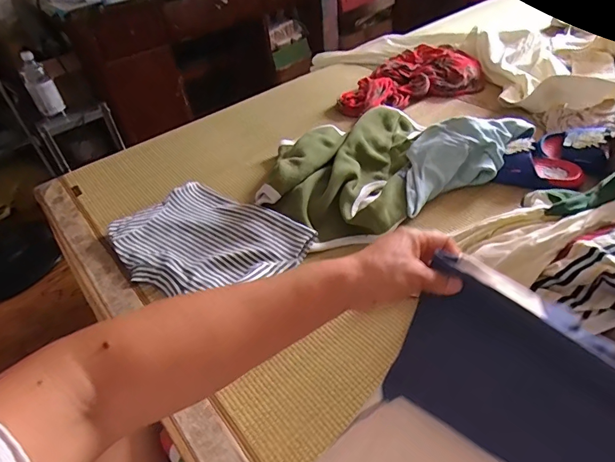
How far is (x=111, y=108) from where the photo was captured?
1.457 meters

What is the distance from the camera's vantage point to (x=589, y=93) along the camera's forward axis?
86.3 centimetres

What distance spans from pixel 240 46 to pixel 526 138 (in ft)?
4.216

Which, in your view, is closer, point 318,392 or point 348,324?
point 318,392

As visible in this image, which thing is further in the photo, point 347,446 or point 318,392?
point 318,392

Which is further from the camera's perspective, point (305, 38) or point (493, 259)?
point (305, 38)

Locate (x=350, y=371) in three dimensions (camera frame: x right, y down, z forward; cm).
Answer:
(5.3, 17.0, 49.7)

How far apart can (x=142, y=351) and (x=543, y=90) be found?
92.3 cm

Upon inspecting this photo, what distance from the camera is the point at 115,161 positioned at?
2.881 feet

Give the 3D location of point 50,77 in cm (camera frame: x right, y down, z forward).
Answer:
(-81.7, -48.8, 130.5)

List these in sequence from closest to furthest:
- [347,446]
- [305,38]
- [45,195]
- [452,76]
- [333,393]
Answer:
[347,446] → [333,393] → [45,195] → [452,76] → [305,38]

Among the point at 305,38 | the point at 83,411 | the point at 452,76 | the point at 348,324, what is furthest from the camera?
the point at 305,38

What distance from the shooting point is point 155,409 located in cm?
29.6

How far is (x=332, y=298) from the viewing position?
1.151ft

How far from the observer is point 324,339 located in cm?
53.0

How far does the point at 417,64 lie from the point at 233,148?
0.514 meters

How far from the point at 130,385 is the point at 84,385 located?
0.094 ft

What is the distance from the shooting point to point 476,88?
97.4cm

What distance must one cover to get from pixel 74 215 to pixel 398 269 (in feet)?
2.111

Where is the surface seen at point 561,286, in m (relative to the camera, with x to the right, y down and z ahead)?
(0.286, 0.063, 0.461)

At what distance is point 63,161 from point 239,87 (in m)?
0.747

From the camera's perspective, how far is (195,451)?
0.437 metres
